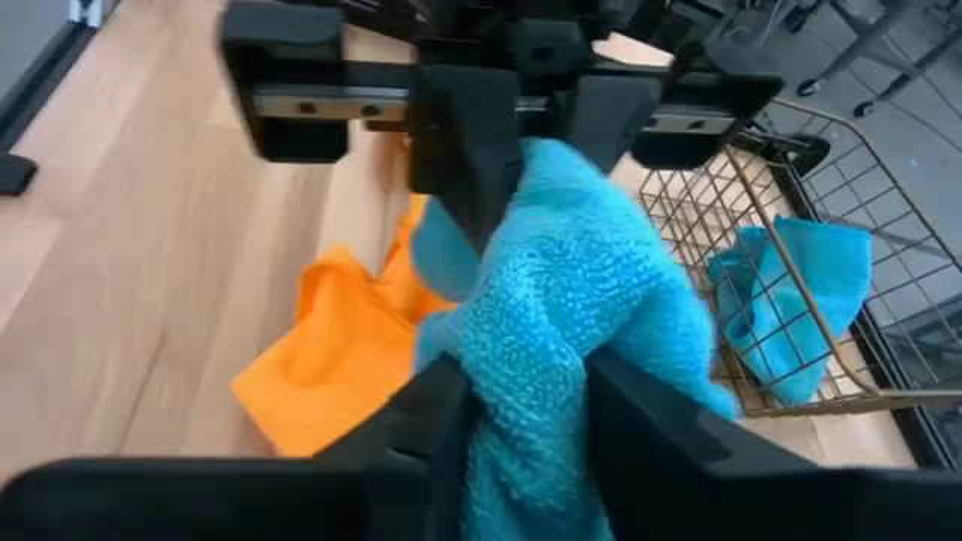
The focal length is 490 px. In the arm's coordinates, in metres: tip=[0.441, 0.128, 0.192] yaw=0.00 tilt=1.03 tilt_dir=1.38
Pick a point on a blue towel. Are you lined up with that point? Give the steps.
Blue towel: at (579, 286)
Where the gripper would land if lowered vertically: (532, 356)
Offset right in the image ≈ -0.002 m
Offset up in the image ≈ 0.000 m
Image right, in the arm's axes = (cos(yaw), sin(yaw)) = (cos(0.00), sin(0.00)) = (1.000, 0.000)
Image up, in the arm's axes = (-sin(yaw), cos(yaw)) = (0.000, 1.000)
Move = offset right · image right + offset up · image up = -0.002 · (1.000, 0.000) + 0.000 · (0.000, 1.000) = (-0.002, 0.000) m
Goal = tip + move = (0.441, 0.128) + (-0.002, 0.000) = (0.439, 0.128) m
Distance to move = √((-0.002)² + 0.000²) = 0.002 m
Lined up (within 0.02 m)? 0.002 < 0.02, so yes
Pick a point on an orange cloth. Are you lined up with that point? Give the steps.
Orange cloth: at (325, 376)
Where the gripper would land if lowered vertically: (532, 356)
Offset right in the image ≈ -0.048 m
Offset up in the image ≈ 0.055 m (measured in the arm's xy plane; from this camera angle, the point appears below the landing spot)
Image right, in the arm's axes = (cos(yaw), sin(yaw)) = (cos(0.00), sin(0.00)) = (1.000, 0.000)
Image up, in the arm's axes = (-sin(yaw), cos(yaw)) = (0.000, 1.000)
Move = offset right · image right + offset up · image up = -0.048 · (1.000, 0.000) + 0.055 · (0.000, 1.000) = (-0.048, 0.055) m
Goal = tip + move = (0.441, 0.128) + (-0.048, 0.055) = (0.393, 0.183) m
Distance to move = √((-0.048)² + 0.055²) = 0.073 m
Lined up (within 0.02 m)? 0.073 ≥ 0.02, so no
